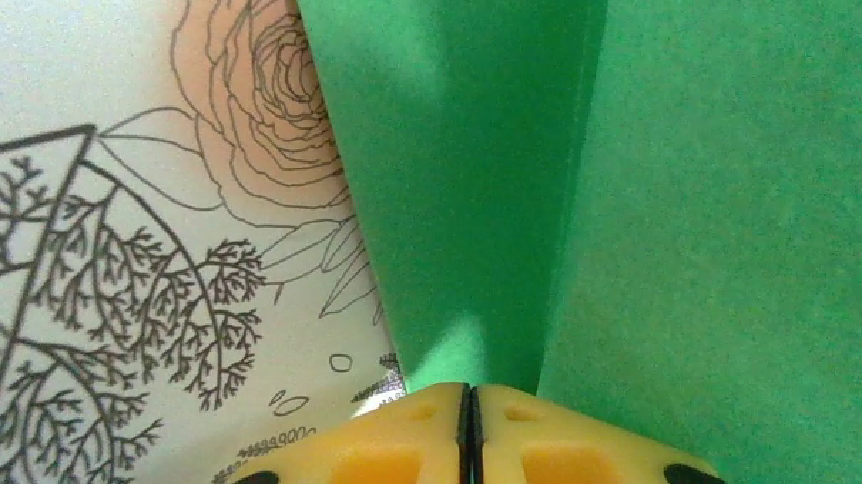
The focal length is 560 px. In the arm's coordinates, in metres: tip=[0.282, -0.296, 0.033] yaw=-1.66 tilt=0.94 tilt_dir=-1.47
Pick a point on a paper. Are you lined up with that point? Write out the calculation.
Paper: at (191, 315)
Spot straight below the gripper: (409, 380)
Offset right in the image ≈ -0.036 m
Offset up in the image ≈ 0.027 m
Image right, in the arm's axes = (cos(yaw), sin(yaw)) = (cos(-1.66), sin(-1.66)) = (-0.089, -0.996)
Image up, in the arm's axes = (-sin(yaw), cos(yaw)) = (0.996, -0.089)
Move = offset right * image right + offset up * image up = -0.036 * (-0.089, -0.996) + 0.027 * (0.996, -0.089) = (0.030, 0.033) m
Goal = tip + move = (0.282, -0.296) + (0.030, 0.033) = (0.312, -0.263) m
Length of the move = sqrt(0.030^2 + 0.033^2) = 0.045 m
Lined up (within 0.02 m)? 0.045 >= 0.02, so no
